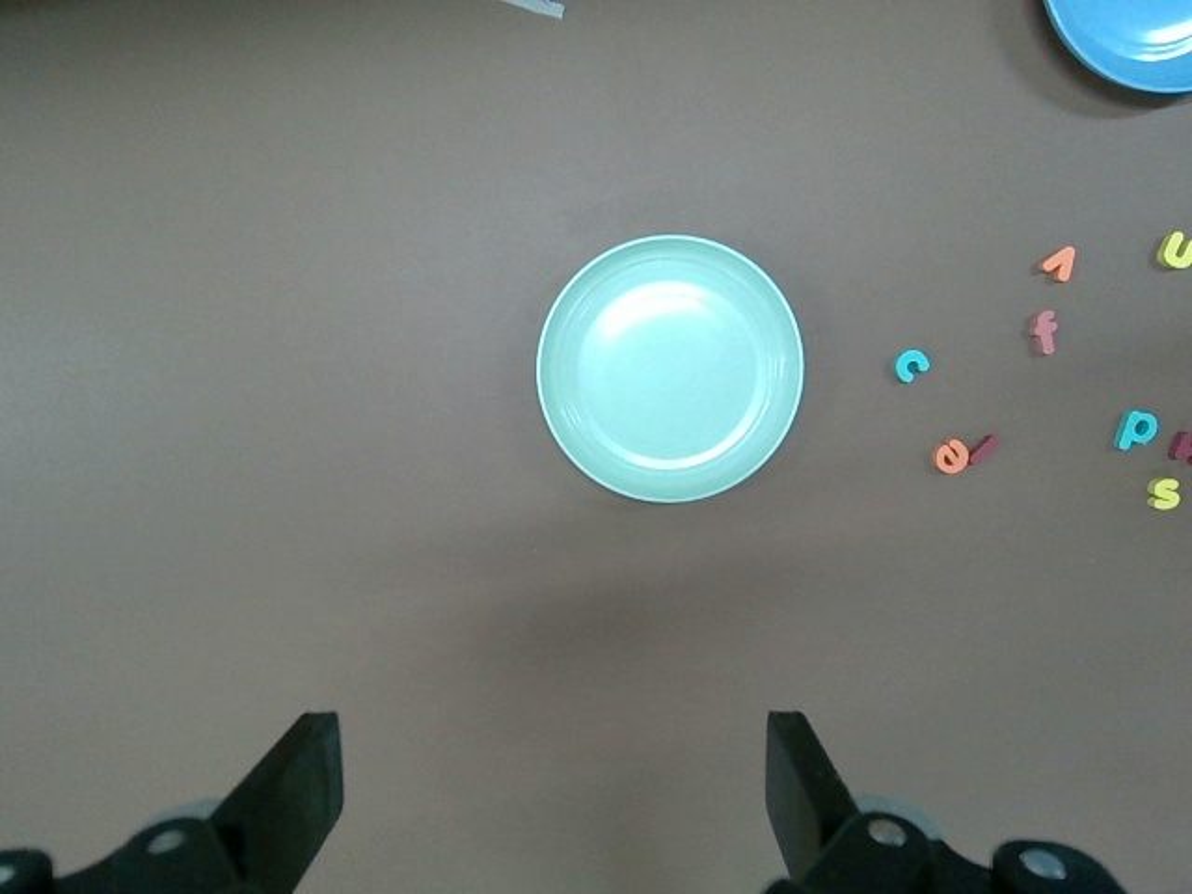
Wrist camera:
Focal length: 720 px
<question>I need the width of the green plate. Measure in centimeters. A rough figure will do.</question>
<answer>20</answer>
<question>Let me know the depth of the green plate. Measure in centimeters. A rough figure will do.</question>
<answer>55</answer>
